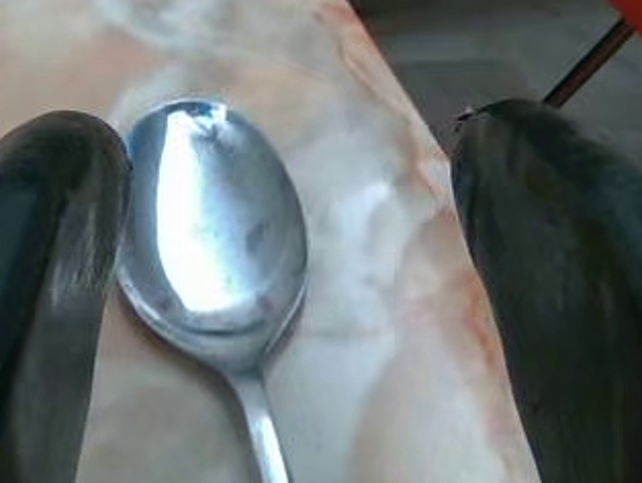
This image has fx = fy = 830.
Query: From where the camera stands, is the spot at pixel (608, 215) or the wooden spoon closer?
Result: I can't find the wooden spoon in this picture.
Query: From where this photo was taken, how far away is the spoon, in cm?
Result: I'd estimate 16.6cm.
Query: What's the camera depth reading for the spot at pixel (436, 197), in cm?
Result: Depth: 19.6cm.
